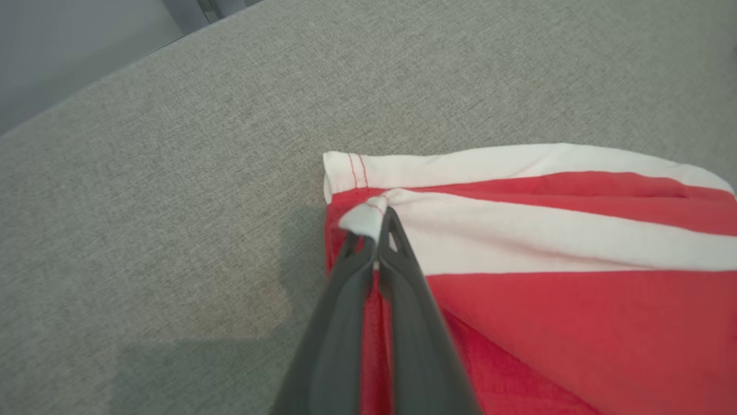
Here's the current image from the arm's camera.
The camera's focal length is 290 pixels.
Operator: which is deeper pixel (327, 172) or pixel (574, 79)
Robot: pixel (574, 79)
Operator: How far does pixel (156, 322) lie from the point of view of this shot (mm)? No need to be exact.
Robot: 111 mm
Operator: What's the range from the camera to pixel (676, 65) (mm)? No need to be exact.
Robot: 187 mm
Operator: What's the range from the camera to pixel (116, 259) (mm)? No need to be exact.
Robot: 114 mm
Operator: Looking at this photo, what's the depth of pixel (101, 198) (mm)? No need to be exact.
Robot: 119 mm
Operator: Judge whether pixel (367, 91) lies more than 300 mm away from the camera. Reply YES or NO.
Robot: NO
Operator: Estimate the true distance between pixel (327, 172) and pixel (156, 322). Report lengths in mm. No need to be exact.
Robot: 91 mm
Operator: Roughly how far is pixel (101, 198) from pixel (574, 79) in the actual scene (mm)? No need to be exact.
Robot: 256 mm
